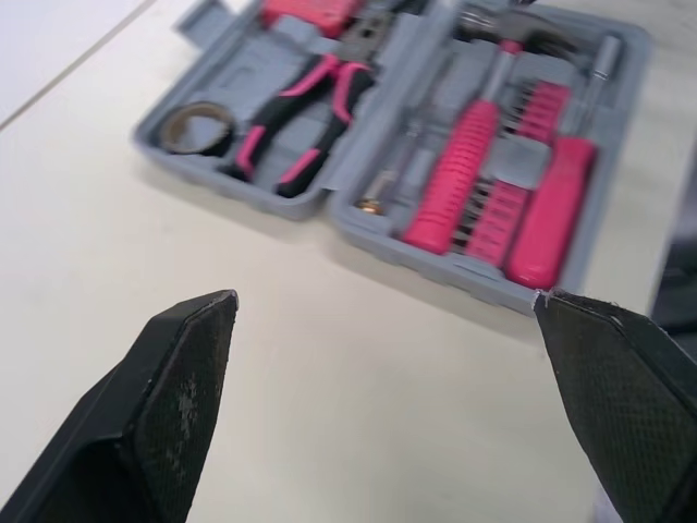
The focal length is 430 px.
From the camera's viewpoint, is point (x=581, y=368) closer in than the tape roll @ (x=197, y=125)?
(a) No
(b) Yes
(b) Yes
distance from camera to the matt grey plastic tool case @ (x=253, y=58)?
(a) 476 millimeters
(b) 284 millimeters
(b) 284 millimeters
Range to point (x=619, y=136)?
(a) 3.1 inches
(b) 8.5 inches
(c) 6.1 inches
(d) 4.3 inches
(b) 8.5 inches
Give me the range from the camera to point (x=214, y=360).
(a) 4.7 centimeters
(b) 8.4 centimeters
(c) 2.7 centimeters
(b) 8.4 centimeters
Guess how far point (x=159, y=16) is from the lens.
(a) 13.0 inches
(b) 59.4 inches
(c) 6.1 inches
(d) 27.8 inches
(a) 13.0 inches
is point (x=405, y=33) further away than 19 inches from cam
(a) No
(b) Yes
(a) No
